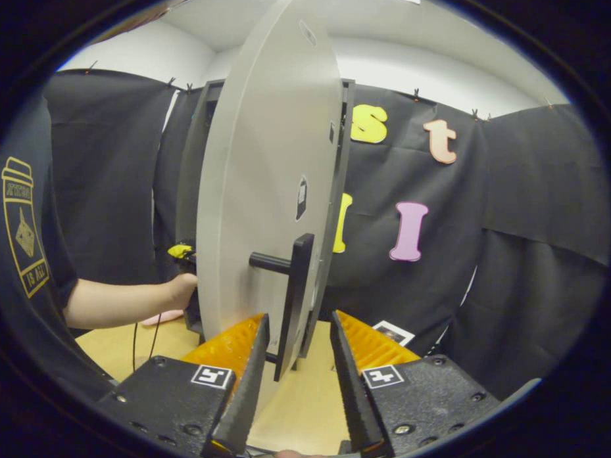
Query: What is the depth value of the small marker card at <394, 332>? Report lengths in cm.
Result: approximately 63 cm
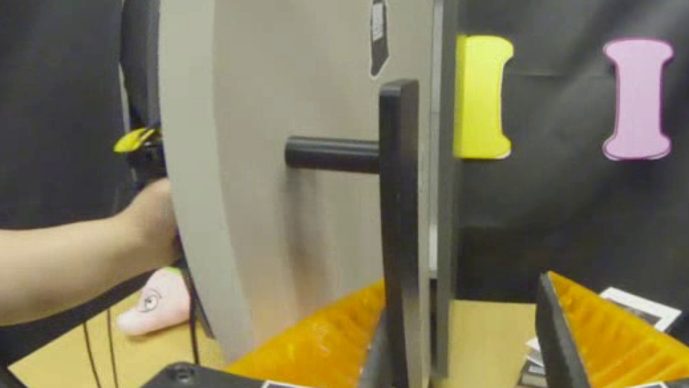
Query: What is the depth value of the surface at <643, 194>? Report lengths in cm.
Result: approximately 74 cm
